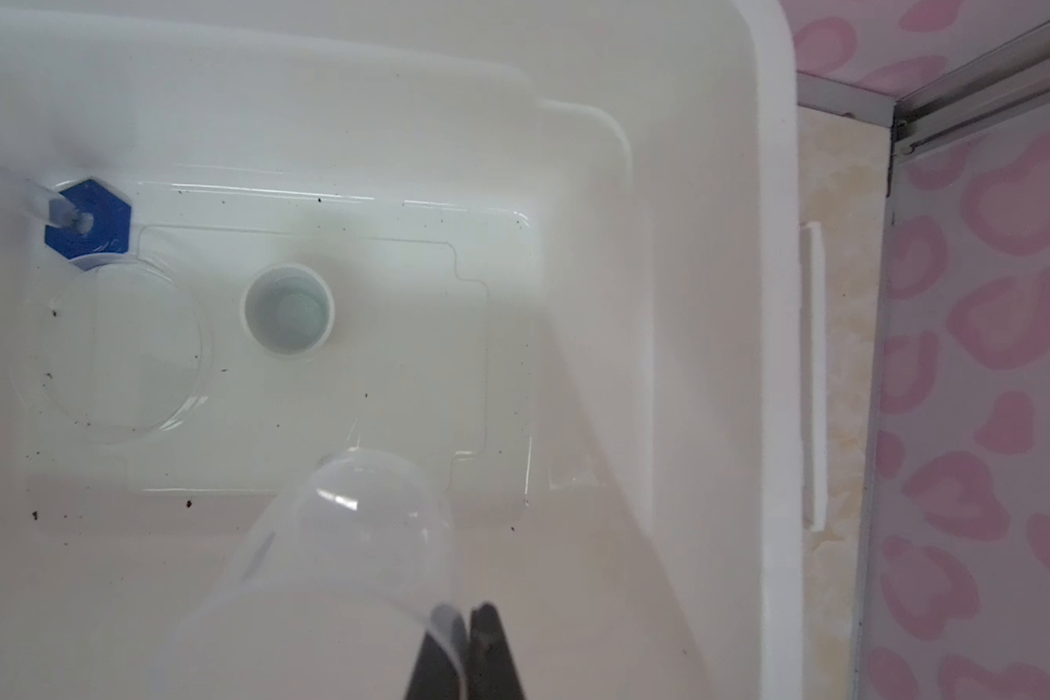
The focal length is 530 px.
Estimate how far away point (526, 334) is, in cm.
31.2
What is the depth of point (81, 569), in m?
0.249
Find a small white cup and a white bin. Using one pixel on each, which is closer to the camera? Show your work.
Small white cup: pixel (289, 310), depth ≈ 26.7 cm
White bin: pixel (776, 355), depth ≈ 14.8 cm
Comparison: 14.8 < 26.7
Closer: white bin
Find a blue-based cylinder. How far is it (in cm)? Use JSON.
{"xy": [90, 218], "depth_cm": 27.2}
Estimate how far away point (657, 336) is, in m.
0.197
